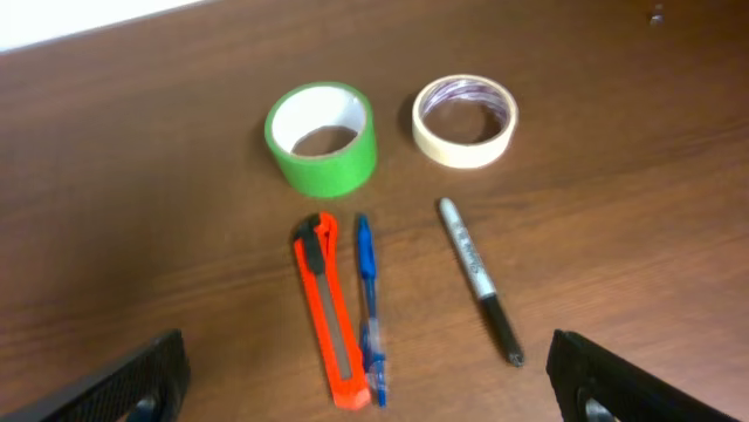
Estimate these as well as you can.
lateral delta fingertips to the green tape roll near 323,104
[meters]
0.046 m left.
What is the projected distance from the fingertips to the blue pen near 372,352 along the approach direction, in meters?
0.128 m.
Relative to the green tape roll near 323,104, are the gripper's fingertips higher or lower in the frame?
Lower.
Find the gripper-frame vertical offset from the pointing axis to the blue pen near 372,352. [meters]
0.129 m down.
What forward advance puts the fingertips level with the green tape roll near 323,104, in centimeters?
28.5 cm.
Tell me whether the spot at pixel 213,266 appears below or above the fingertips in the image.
Above.
